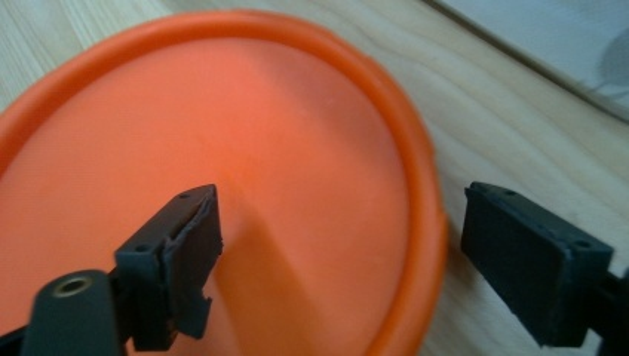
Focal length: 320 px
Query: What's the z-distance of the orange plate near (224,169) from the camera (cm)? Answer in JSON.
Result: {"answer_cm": 11.8}
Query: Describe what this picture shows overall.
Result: A round, rimmed object lies on a pale surface with a wood grain pattern. Two gripper jaws reach in from the bottom of the view, one on each side of the object's rim. Part of a light-coloured item shows in the top right corner.
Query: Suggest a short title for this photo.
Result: Gripper at the rim
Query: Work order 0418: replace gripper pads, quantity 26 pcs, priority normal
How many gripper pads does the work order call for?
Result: 26 pcs
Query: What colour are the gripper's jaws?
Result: The gripper's jaws are black.
